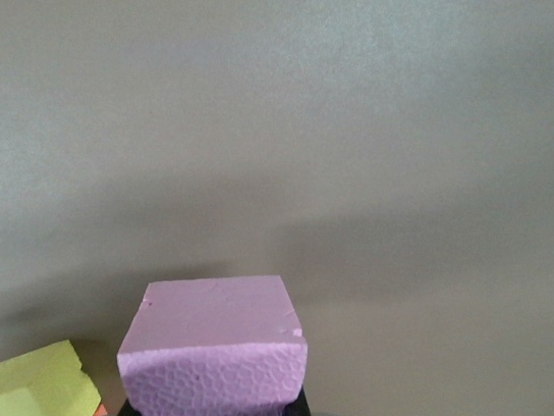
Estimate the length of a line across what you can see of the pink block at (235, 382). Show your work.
True size ≈ 5.7 cm
Edge pixels: (124, 386), (302, 381)
Size in pixels = √((302 - 124)² + (386 - 381)²) = 178 px
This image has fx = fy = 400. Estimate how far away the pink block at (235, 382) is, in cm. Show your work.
Distance = focal length · true size / size in pixels = 400 · 5.7 / 178 = 12.8 cm
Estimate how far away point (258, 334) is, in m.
0.13
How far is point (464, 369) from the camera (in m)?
0.30
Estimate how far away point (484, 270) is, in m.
0.28
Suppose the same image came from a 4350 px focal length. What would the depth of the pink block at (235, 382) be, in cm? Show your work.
Distance = focal length · true size / size in pixels = 4350 · 5.7 / 178 = 139.3 cm
